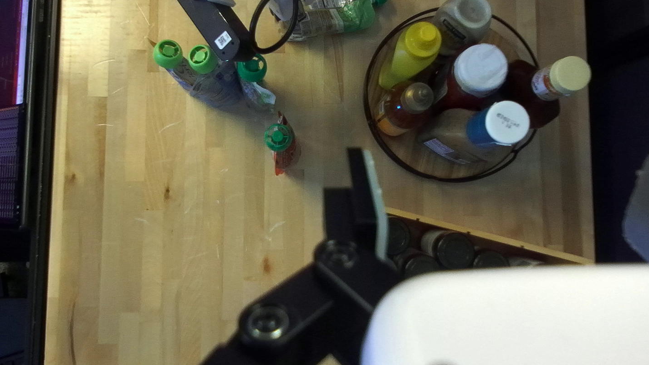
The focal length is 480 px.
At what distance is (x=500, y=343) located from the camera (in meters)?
0.079

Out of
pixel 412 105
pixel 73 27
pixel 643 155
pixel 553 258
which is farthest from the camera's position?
pixel 643 155

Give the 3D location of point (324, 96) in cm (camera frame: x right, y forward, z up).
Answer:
(0.1, 68.3, 12.4)

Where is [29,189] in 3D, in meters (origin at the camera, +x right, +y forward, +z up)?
(-0.410, 0.655, -0.009)

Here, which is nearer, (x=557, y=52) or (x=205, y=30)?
(x=205, y=30)

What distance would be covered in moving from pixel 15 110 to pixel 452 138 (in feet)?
1.952

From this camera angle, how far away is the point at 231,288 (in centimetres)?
67.1

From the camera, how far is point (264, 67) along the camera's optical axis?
525 millimetres

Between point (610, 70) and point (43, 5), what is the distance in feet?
3.155

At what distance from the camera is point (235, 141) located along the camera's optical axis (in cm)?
67.6

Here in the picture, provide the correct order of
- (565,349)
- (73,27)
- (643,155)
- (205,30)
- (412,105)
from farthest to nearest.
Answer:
(643,155) > (73,27) > (412,105) > (205,30) > (565,349)

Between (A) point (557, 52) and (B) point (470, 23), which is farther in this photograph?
(A) point (557, 52)

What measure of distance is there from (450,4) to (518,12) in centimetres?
21.4

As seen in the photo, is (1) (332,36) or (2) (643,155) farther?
(2) (643,155)

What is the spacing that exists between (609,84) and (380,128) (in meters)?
0.533

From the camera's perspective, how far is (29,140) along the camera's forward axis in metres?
0.655

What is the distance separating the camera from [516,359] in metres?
0.076

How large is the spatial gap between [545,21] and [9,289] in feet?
5.197

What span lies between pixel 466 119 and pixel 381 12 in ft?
0.813

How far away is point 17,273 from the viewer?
144.4 centimetres

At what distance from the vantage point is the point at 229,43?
461 mm

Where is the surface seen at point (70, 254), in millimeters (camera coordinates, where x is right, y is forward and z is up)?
(-355, 664, -100)

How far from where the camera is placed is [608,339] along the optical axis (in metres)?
0.077
